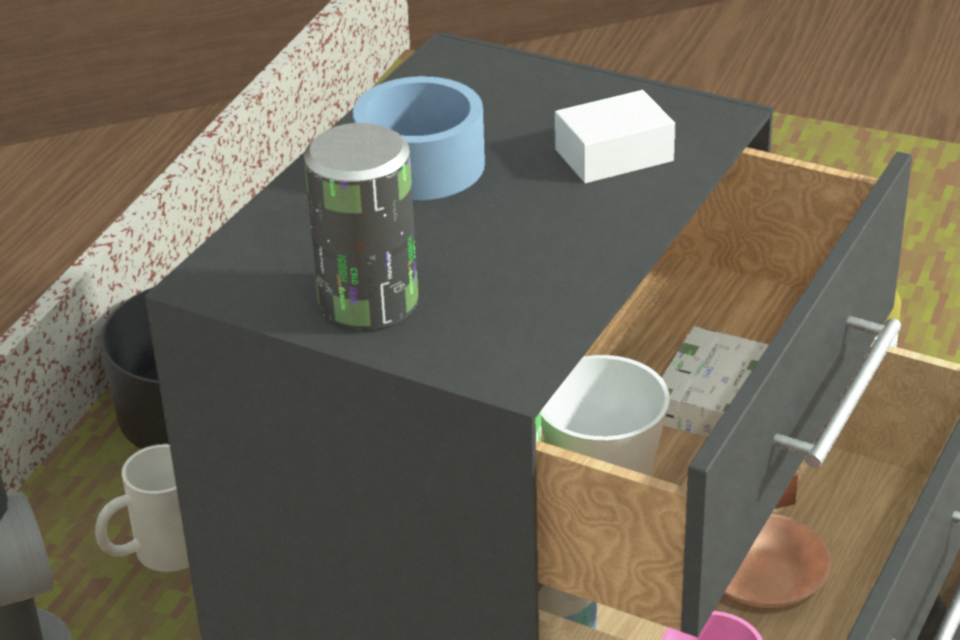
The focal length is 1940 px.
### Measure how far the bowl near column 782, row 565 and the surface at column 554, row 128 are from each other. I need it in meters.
0.38 metres

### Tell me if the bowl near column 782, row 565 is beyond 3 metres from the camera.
no

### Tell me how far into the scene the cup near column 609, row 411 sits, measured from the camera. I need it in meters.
1.35 metres

